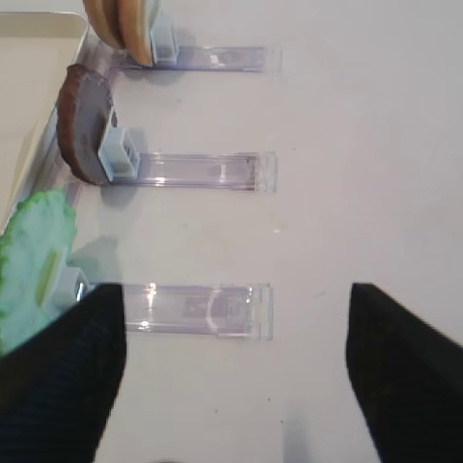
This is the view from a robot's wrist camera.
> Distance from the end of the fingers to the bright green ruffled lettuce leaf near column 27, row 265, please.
Around 0.188 m.
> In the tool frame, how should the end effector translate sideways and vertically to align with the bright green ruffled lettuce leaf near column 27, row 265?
Left 0.118 m, down 0.057 m.
